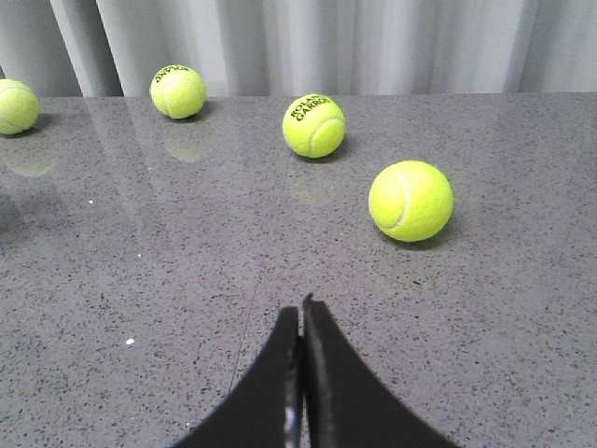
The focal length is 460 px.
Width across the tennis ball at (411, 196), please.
I'd put it at 6.5 centimetres.
